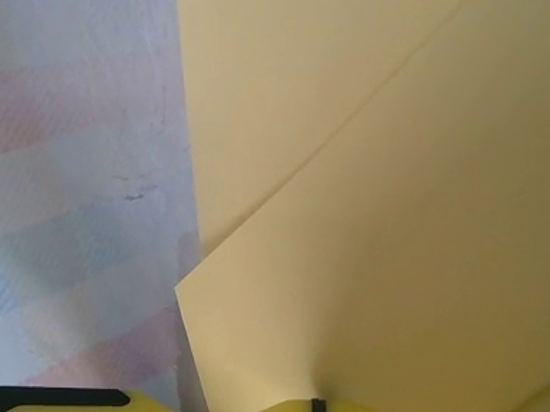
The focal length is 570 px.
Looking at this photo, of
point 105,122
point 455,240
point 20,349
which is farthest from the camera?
point 20,349

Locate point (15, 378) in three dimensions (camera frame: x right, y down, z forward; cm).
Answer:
(-16.2, 10.8, 35.9)

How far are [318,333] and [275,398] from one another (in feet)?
0.073

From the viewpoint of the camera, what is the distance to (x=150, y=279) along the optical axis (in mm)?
132

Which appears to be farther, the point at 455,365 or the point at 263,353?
the point at 263,353

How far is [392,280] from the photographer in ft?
0.228

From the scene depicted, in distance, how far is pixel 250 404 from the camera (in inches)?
4.19

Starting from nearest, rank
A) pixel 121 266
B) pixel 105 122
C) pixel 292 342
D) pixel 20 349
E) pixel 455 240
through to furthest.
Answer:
pixel 455 240, pixel 292 342, pixel 105 122, pixel 121 266, pixel 20 349

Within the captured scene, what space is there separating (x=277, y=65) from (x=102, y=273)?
10.3 centimetres

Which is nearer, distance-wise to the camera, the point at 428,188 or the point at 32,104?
the point at 428,188

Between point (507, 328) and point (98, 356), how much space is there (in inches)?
6.30

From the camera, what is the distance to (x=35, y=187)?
6.98 inches

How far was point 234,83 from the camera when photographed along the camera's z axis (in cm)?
8.0

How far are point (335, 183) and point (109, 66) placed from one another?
61 millimetres

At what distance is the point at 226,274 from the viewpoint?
9.7 centimetres

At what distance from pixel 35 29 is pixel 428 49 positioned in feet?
0.358

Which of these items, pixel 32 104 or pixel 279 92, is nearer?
pixel 279 92

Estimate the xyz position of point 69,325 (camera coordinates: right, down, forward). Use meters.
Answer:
(-0.073, 0.042, 0.204)

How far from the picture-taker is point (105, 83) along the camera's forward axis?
0.115 metres

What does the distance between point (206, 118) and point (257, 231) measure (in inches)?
0.76

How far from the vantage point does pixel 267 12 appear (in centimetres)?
7.1

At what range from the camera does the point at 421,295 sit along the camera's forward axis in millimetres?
66

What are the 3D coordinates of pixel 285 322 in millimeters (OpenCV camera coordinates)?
(2, 19, 90)
